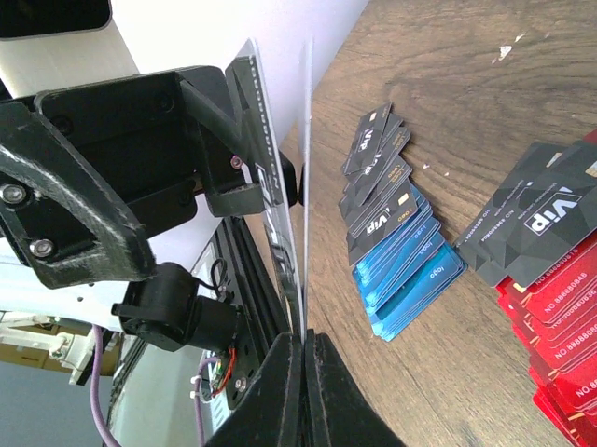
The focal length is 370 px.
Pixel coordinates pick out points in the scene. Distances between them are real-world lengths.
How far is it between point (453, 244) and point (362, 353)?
0.377ft

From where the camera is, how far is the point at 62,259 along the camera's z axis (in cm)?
12.9

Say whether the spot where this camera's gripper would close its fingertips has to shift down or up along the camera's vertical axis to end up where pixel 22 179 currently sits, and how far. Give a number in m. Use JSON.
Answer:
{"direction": "up", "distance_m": 0.047}

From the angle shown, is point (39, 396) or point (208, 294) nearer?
point (208, 294)

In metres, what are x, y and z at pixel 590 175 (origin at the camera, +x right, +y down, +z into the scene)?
(0.165, -0.027, 0.201)

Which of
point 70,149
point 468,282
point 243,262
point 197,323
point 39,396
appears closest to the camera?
point 70,149

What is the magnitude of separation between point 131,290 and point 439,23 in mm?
451

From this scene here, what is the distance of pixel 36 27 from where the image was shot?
0.129 metres

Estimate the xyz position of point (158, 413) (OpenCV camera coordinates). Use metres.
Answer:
(-0.231, 0.317, 0.602)

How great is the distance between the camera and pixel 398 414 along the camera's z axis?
0.249m

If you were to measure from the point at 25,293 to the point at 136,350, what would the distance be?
1.864 feet

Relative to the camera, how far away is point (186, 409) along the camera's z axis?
1.703ft

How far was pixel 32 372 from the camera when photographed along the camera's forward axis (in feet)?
10.542

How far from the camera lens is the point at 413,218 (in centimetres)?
29.8

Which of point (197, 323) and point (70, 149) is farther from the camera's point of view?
point (197, 323)

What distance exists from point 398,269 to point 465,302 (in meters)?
0.058

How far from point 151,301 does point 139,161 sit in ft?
0.907

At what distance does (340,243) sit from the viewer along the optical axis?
0.384 meters

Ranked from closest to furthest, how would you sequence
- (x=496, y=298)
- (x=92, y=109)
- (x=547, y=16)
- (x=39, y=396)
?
(x=92, y=109) → (x=496, y=298) → (x=547, y=16) → (x=39, y=396)

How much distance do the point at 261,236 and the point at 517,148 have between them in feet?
1.214

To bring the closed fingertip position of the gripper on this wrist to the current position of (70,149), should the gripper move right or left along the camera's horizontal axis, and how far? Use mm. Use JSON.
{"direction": "left", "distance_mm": 67}

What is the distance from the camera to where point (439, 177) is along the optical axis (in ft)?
1.008

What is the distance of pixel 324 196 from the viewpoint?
450mm

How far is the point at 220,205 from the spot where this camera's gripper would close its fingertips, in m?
0.088

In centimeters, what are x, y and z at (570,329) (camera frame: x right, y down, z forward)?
(13.7, 5.3, 18.0)

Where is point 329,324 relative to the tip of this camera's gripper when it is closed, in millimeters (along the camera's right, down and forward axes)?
(30, 62, 251)
